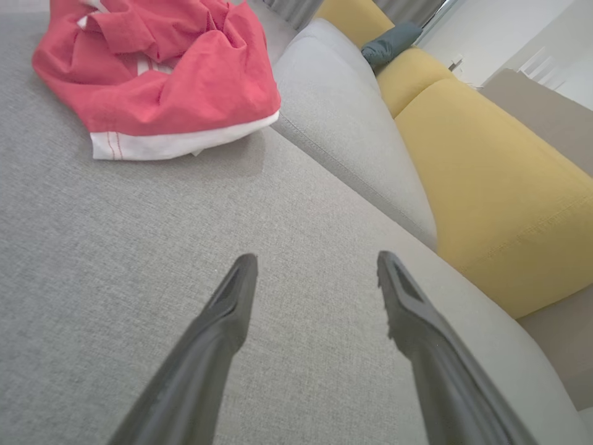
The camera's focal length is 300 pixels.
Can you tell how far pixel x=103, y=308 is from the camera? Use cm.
Roughly 15.9 cm.
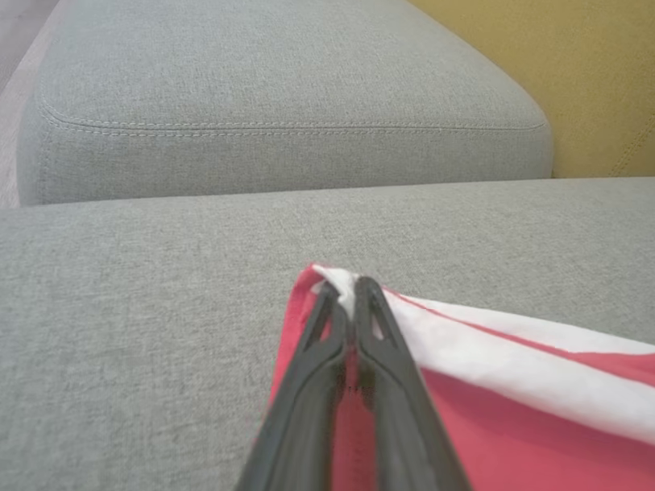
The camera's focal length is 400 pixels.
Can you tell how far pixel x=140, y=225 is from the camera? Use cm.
Roughly 18.0 cm.
